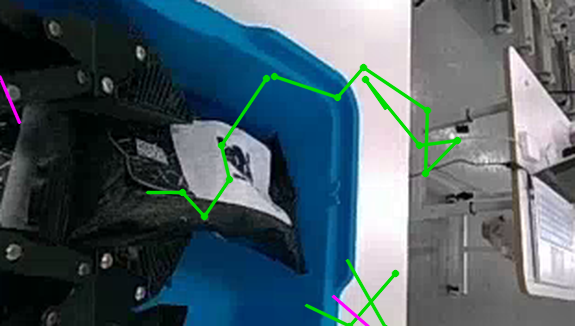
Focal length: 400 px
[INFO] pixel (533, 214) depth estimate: 3 ft
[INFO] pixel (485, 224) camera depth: 4 ft
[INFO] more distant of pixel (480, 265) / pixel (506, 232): pixel (480, 265)
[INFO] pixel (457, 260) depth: 7 ft
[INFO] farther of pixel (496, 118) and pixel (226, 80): pixel (496, 118)
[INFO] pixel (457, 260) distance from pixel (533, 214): 4 ft
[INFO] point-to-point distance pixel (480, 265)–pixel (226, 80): 8 ft
